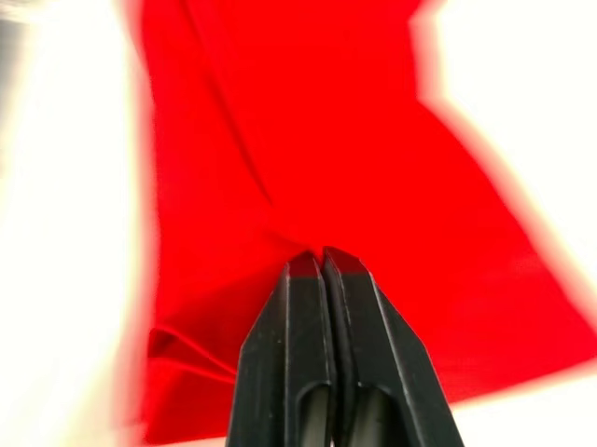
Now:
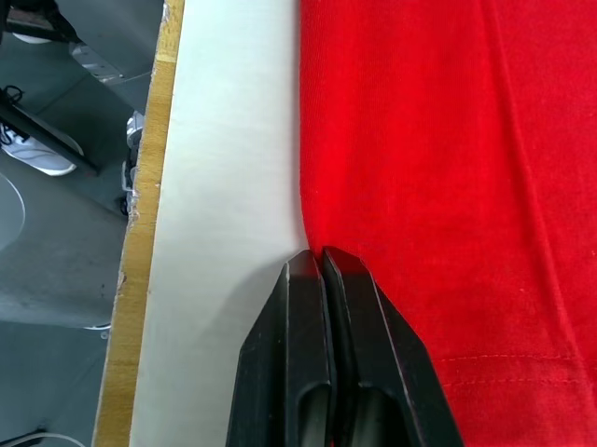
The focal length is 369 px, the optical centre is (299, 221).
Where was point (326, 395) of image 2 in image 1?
on the gripper
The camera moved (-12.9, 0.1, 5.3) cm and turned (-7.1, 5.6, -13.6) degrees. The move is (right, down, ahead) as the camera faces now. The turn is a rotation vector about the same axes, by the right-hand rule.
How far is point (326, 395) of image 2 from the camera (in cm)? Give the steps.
Match in image 1: it moves with the camera, so can't triangulate
Depth by eye ≈ 5.8 cm
